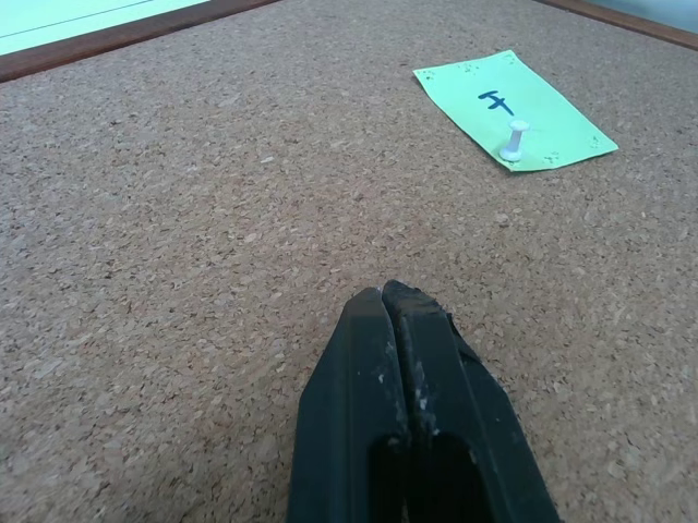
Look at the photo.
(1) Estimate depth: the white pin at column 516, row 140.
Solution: From the lens, the white pin at column 516, row 140 is about 15.0 cm away.
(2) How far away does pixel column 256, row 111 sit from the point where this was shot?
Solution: The distance between the lens and pixel column 256, row 111 is 16.4 cm.
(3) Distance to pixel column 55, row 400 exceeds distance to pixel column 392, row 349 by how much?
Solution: The additional distance from the camera to pixel column 55, row 400, beyond pixel column 392, row 349, is 2.1 cm.
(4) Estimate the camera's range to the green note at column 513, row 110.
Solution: In camera coordinates, the green note at column 513, row 110 has a depth of 17.5 cm.
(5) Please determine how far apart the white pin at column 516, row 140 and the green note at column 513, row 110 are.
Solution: The straight-line distance between the white pin at column 516, row 140 and the green note at column 513, row 110 is 3.3 cm.
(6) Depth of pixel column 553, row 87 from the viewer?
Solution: Pixel column 553, row 87 appears at a camera distance of 19.2 cm.
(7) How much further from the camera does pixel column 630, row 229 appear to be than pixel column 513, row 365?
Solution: The depth of pixel column 630, row 229 minus the depth of pixel column 513, row 365 comes out to 3.3 cm.
